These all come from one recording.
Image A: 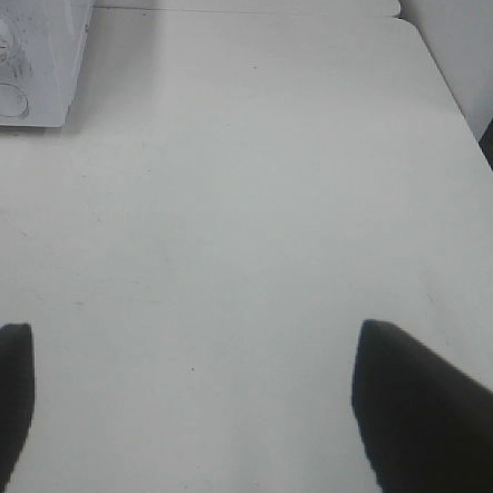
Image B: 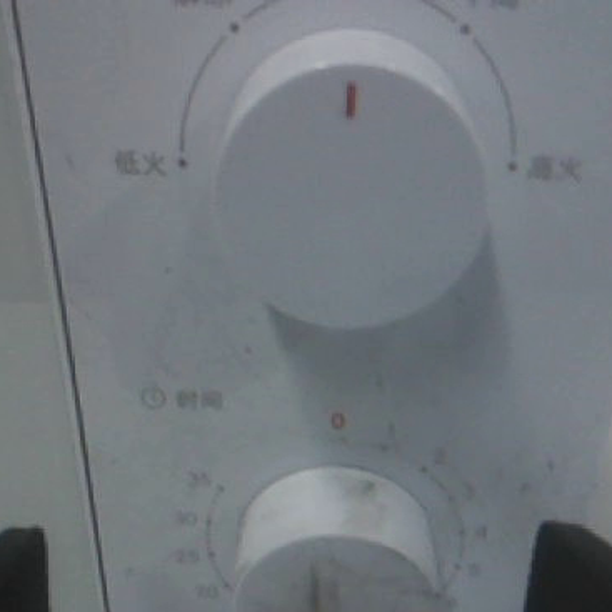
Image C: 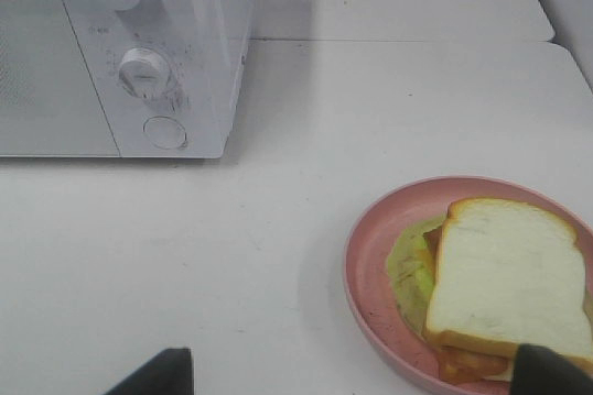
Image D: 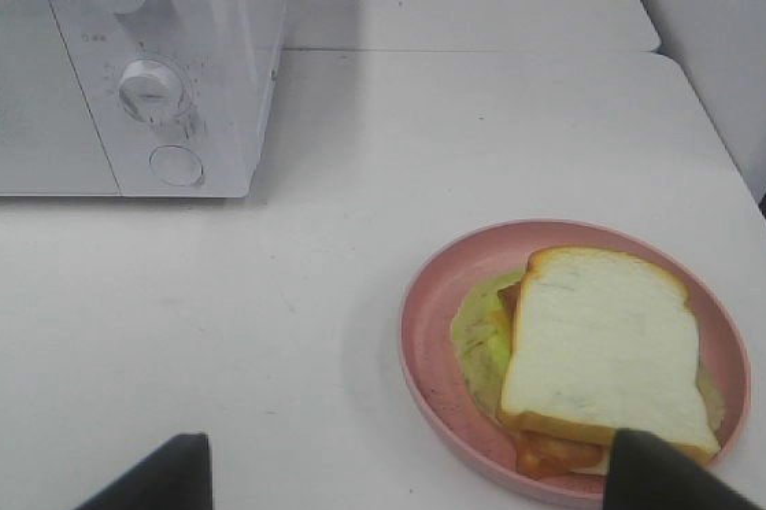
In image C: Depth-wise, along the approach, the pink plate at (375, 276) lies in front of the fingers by 294 millimetres.
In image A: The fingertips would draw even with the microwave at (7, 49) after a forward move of 351 millimetres.
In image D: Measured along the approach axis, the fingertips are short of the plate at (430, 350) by 291 millimetres.
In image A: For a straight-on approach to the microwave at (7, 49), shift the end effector 137 millimetres to the left and 39 millimetres up.
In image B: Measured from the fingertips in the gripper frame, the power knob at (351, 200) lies 8 millimetres to the right, 54 millimetres up and 7 millimetres forward.
